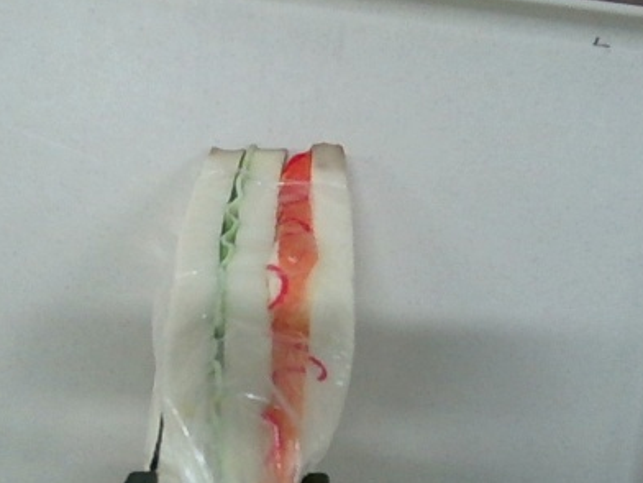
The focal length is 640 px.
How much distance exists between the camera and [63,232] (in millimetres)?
211

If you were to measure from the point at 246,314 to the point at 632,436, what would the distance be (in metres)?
0.172

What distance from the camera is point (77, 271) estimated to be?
0.212m

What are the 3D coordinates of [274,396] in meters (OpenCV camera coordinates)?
(-0.011, 0.038, 0.152)

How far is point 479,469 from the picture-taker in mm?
237

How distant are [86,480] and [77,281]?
0.234 ft

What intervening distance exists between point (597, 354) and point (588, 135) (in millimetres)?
80

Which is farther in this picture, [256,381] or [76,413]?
[76,413]

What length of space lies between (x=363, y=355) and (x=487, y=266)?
0.181 ft

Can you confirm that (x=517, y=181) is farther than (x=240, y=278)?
Yes

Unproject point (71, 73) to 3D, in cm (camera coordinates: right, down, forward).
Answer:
(-8.3, -5.5, 21.0)

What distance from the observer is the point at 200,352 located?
0.509 feet

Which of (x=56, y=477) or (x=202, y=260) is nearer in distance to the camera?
(x=202, y=260)

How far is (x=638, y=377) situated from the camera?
244 millimetres

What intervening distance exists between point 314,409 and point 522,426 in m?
0.118

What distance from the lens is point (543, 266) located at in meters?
0.237

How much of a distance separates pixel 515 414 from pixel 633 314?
2.27 inches

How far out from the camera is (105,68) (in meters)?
0.212

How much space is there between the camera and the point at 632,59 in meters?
0.239

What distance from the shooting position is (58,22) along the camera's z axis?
20.9 cm

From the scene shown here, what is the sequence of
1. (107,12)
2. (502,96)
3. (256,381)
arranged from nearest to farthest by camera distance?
(256,381) → (107,12) → (502,96)

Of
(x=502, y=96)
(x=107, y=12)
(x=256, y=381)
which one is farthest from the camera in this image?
(x=502, y=96)

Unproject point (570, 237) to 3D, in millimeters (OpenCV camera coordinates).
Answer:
(90, -1, 238)
